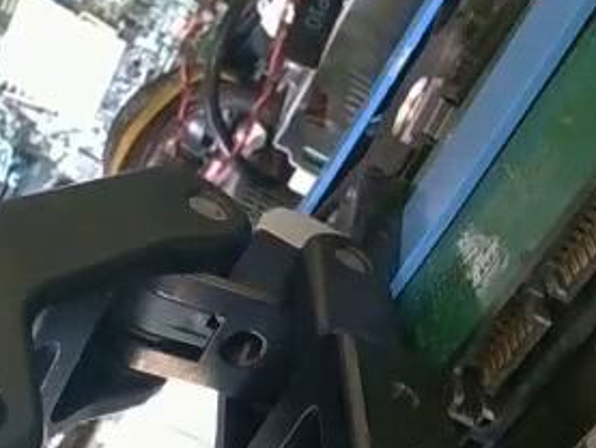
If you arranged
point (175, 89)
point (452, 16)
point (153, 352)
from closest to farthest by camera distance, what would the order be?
point (153, 352) → point (452, 16) → point (175, 89)

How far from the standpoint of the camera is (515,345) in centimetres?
10.5

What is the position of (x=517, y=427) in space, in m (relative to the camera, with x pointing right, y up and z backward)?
(0.028, -0.026, -0.107)

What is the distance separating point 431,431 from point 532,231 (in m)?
0.031

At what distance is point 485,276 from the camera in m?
0.111

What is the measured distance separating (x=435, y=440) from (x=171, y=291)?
4.0cm

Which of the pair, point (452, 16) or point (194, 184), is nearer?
point (194, 184)

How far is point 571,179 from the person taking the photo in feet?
0.334

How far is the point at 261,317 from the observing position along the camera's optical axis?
10.9 cm

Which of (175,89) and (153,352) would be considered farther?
(175,89)

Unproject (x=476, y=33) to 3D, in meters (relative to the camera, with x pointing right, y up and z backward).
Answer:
(0.032, 0.034, -0.152)

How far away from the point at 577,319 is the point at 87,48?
0.317 metres

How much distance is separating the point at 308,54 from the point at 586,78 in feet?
0.253

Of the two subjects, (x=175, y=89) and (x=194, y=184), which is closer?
(x=194, y=184)

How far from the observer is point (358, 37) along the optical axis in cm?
23.7

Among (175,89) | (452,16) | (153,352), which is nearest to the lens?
(153,352)

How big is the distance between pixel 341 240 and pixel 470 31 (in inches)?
2.14

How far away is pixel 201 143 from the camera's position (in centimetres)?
34.6

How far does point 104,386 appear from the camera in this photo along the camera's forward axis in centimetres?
10.7

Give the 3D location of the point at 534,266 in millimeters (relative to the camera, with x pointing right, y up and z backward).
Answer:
(29, -5, -103)

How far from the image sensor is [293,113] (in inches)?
9.94

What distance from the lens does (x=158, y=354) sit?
10.9 cm

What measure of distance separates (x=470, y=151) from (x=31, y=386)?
73 millimetres
